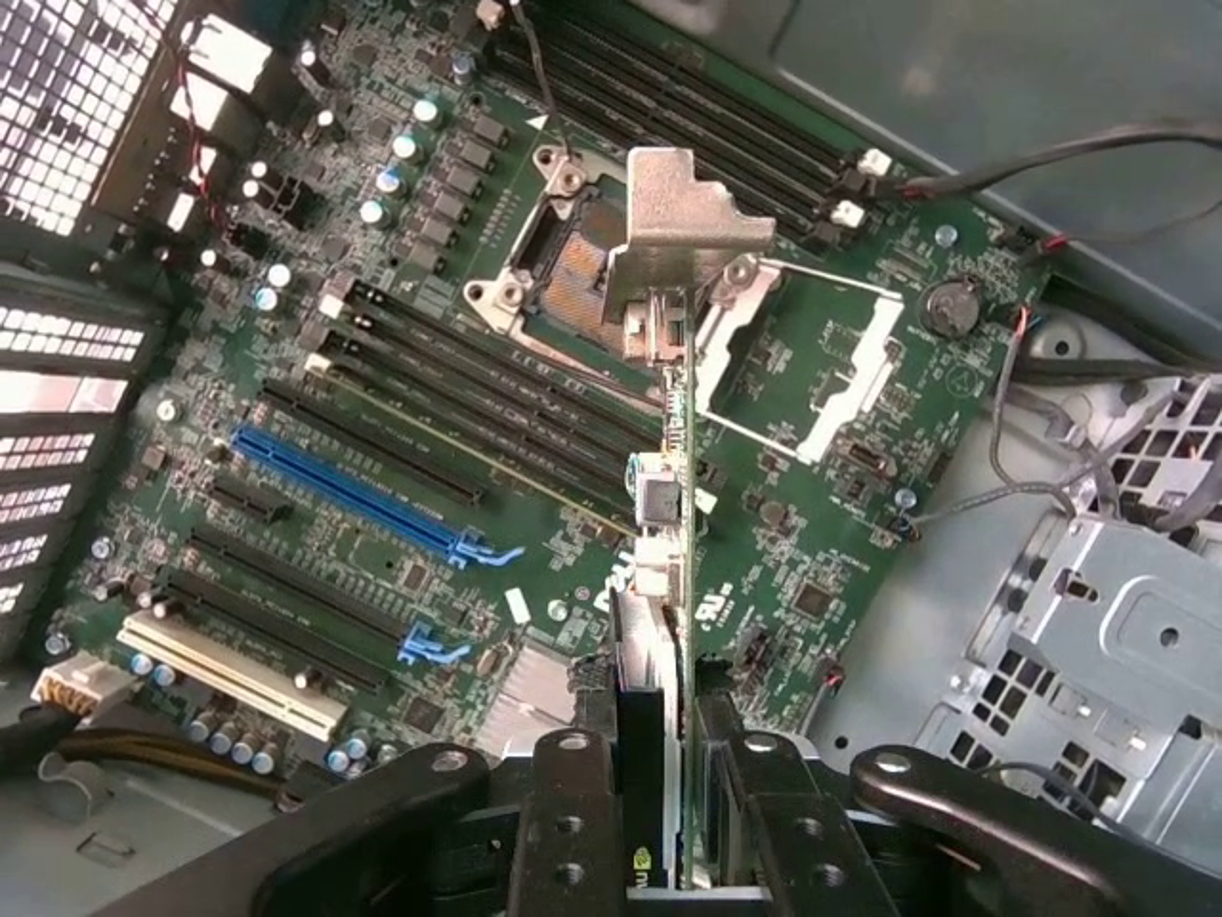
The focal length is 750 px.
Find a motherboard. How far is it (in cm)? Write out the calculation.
Location: (363, 533)
Endpoints: (193, 266), (872, 599)
Size in the image = sqrt((872 - 193)**2 + (599 - 266)**2) = 756 px
Physical size ~ 28.7 cm
Depth = focal length * physical size / size in the image = 750 * 28.7 / 756 = 28.5 cm
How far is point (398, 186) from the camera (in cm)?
27.1
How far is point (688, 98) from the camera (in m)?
0.275
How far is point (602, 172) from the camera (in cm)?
27.7
